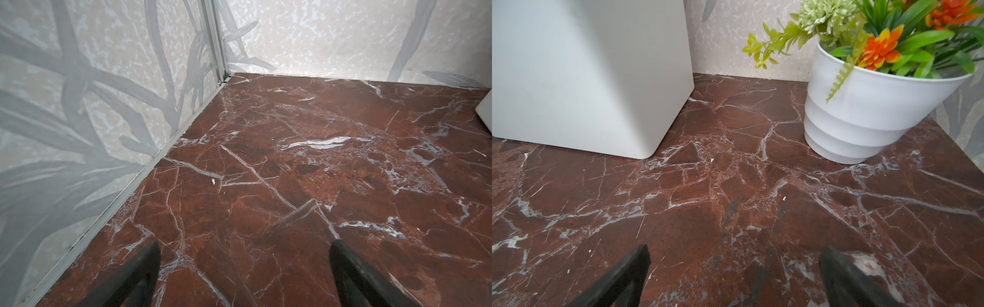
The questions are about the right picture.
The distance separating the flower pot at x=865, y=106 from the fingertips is 6.4 in.
